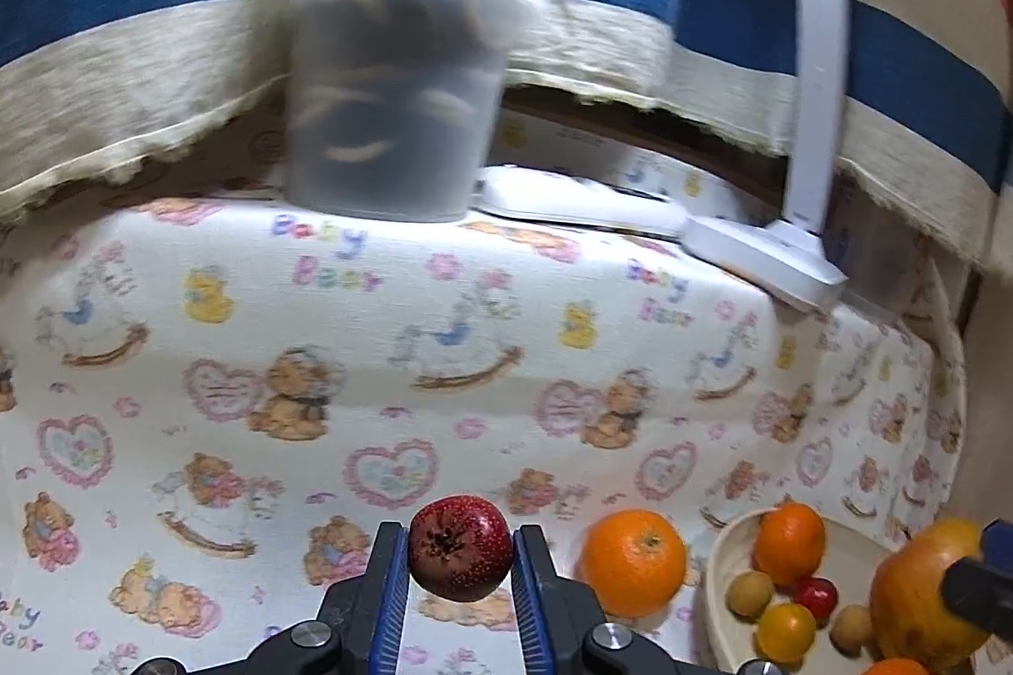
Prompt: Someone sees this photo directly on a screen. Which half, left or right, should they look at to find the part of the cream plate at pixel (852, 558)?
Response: right

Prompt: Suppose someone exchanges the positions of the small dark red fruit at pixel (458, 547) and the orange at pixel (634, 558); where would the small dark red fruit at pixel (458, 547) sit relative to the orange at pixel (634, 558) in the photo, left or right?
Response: right

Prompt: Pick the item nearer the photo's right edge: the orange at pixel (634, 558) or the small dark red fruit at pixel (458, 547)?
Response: the orange

